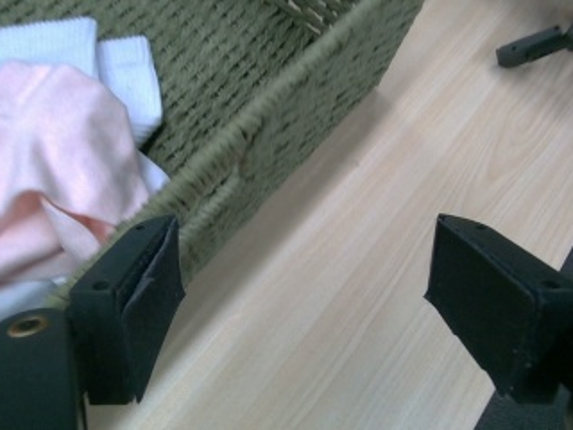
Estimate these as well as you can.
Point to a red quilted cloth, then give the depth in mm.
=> I don't see a red quilted cloth.
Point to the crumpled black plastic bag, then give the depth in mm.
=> I can't see the crumpled black plastic bag here.
